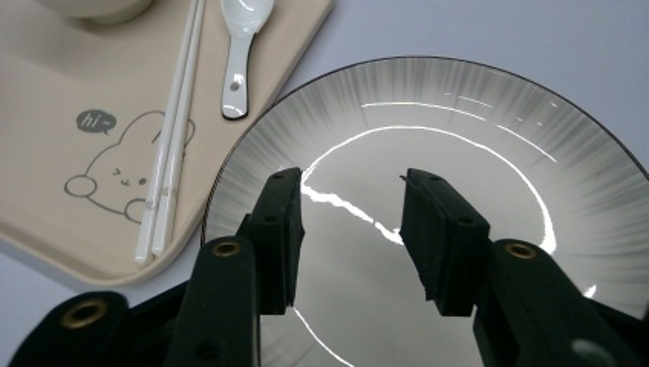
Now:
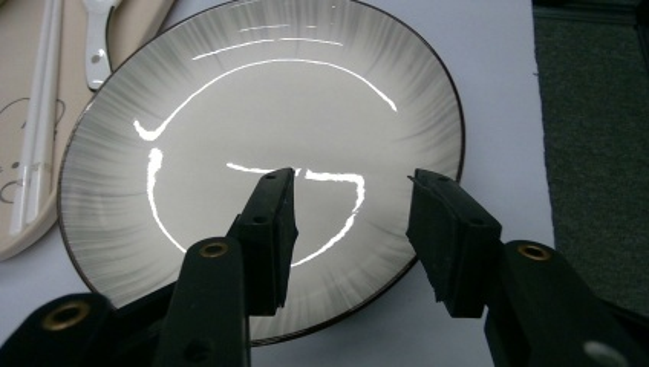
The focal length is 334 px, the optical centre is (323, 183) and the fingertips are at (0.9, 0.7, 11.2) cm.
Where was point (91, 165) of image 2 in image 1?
[230, 211]
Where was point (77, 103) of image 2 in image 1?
[208, 127]
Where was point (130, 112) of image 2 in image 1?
[271, 156]
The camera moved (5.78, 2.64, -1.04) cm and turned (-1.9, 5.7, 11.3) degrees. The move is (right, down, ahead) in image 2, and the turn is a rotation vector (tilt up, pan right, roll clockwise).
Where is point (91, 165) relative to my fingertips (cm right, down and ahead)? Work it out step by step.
Same point in image 1: (230, 211)
Lens distortion: small
Without the rotation = (230, 211) rotated by (1.9, -5.7, -11.3) degrees = (200, 222)
Shift in x = 200 - 91 = 109 px
Pixels from centre = 200 - 323 = -123 px
Depth = (focal length × move right - pixels from centre × move ahead) / shift = (334 × 5.78 - (-123) × (-1.04)) / 109 = (1930.52 - 127.92) / 109 = 1802.6 / 109 = 16.5 cm
Right of the camera = (x - centre x) × depth / focal length = (91 - 323) × 16.5 / 334 = -11.5 cm
Down from the camera = (y - centre y) × depth / focal length = (165 - 183) × 16.5 / 334 = -0.9 cm
From the fingertips = (right, down, depth) - fingertips = (-11.5, -0.9, 16.5) - (0.9, 0.7, 11.2) = (-12.4, -1.6, 5.3) cm
Between the fingers? no
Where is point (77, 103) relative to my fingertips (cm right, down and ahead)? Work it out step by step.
Same point in image 1: (208, 127)
Lens distortion: small
Without the rotation = (208, 127) rotated by (1.9, -5.7, -11.3) degrees = (158, 141)
Shift in x = 158 - 77 = 81 px
Pixels from centre = 158 - 323 = -165 px
Depth = (focal length × move right - pixels from centre × move ahead) / shift = (334 × 5.78 - (-165) × (-1.04)) / 81 = (1930.52 - 171.6) / 81 = 1758.92 / 81 = 21.7 cm
Right of the camera ≈ -16.2 cm
Down from the camera ≈ -5.3 cm
From the fingertips = (right, down, depth) - fingertips = (-16.2, -5.3, 21.7) - (0.9, 0.7, 11.2) = (-17.1, -6.0, 10.5) cm
Between the fingers? no
